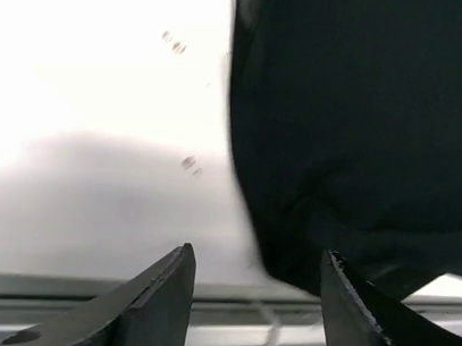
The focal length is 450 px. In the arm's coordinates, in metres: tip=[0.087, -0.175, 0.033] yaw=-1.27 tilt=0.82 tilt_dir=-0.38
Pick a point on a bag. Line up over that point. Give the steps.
Bag: at (433, 83)
Where the gripper would land: (220, 235)
Gap right in the image ≈ 0.106 m
Gap up in the image ≈ 0.057 m
Image right, in the arm's axes = (cos(yaw), sin(yaw)) = (cos(-1.27), sin(-1.27)) = (0.296, -0.955)
Image up, in the arm's axes = (-sin(yaw), cos(yaw)) = (0.955, 0.296)
Move = gap right · image right + gap up · image up = 0.106 · (0.296, -0.955) + 0.057 · (0.955, 0.296) = (0.086, -0.084) m
Goal = tip + move = (0.087, -0.175) + (0.086, -0.084) = (0.173, -0.259) m
Distance to move = √(0.086² + (-0.084)²) = 0.120 m
Lined up to begin with (within 0.02 m)? 0.120 ≥ 0.02, so no
